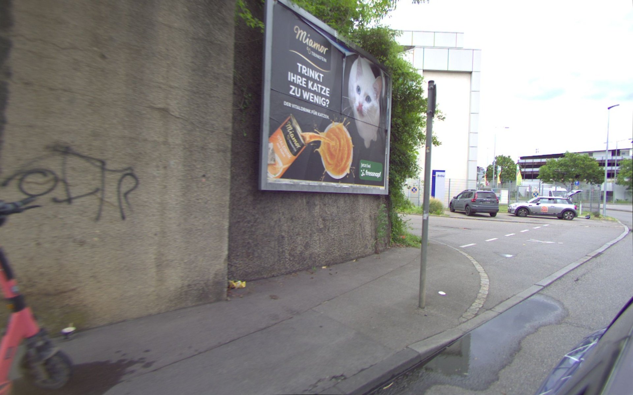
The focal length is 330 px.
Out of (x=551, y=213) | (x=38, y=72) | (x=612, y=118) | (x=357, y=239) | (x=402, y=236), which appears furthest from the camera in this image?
(x=612, y=118)

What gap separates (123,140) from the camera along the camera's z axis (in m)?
3.11

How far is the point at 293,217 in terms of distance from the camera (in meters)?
5.34

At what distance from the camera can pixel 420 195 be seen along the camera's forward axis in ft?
93.7

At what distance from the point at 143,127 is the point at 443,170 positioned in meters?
26.0

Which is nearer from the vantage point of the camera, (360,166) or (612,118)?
(360,166)

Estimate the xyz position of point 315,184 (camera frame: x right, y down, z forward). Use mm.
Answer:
(47, -156, 5557)

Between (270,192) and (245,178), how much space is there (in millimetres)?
486

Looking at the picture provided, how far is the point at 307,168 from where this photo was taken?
5.42 metres

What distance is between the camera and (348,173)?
6.28 metres

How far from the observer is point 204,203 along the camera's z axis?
368 centimetres

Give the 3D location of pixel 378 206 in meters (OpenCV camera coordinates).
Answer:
(1.52, 0.28, 7.45)

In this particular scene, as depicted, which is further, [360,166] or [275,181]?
[360,166]

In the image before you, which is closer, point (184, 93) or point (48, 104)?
point (48, 104)

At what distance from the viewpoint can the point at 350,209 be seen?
6.44m

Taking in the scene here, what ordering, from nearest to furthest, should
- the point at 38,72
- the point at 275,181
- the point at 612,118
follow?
the point at 38,72, the point at 275,181, the point at 612,118

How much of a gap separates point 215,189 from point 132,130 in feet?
3.39

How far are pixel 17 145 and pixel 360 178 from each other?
521 centimetres

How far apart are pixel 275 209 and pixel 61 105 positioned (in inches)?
116

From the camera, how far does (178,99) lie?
345 cm

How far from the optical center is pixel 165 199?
3.39 metres

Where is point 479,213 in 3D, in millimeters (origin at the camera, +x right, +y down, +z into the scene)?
(11337, 1273, 22224)

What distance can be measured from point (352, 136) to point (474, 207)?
654 inches
